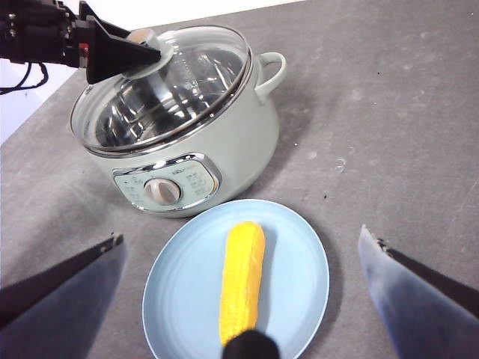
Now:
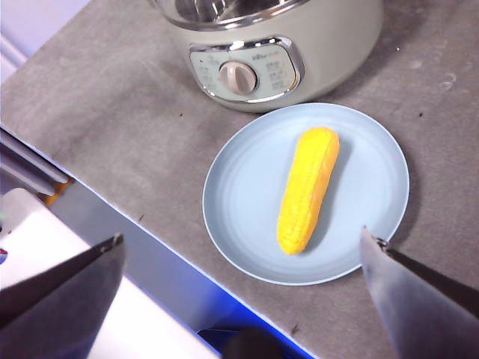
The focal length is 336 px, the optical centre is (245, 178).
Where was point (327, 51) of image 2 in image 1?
[236, 158]
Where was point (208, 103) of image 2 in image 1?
[138, 217]
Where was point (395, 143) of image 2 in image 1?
[310, 228]
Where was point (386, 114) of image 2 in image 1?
[298, 201]
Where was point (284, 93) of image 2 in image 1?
[207, 197]
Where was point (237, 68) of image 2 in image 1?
[160, 184]
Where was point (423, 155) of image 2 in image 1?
[336, 231]
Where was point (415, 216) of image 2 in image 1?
[342, 289]
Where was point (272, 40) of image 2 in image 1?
[188, 157]
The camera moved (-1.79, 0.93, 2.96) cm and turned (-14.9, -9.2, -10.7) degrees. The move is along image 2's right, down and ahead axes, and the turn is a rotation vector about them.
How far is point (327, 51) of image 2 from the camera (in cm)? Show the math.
In image 1: (236, 158)
Lens distortion: small
Corrected for the turn = (236, 158) rotated by (14.9, 9.2, 10.7) degrees = (304, 70)
Shift in x = 304 - 327 = -23 px
Pixels from centre = 304 - 245 = 59 px
Depth = (focal length · move right - pixels from centre · move ahead) / shift = (336 · (-1.79) - 59 · 2.96) / (-23) = (-601.44 - 174.64) / (-23) = -776.08 / (-23) = 33.7 cm
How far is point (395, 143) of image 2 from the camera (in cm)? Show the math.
In image 1: (310, 228)
Lens distortion: small
Corrected for the turn = (310, 228) rotated by (14.9, 9.2, 10.7) degrees = (365, 157)
Shift in x = 365 - 395 = -30 px
Pixels from centre = 365 - 245 = 120 px
Depth = (focal length · move right - pixels from centre · move ahead) / shift = (336 · (-1.79) - 120 · 2.96) / (-30) = (-601.44 - 355.2) / (-30) = -956.64 / (-30) = 31.9 cm
